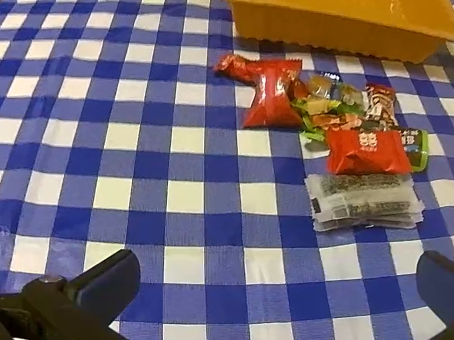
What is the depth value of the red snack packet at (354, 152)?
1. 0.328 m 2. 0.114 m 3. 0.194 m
1.
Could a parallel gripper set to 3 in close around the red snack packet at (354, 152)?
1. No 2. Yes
2.
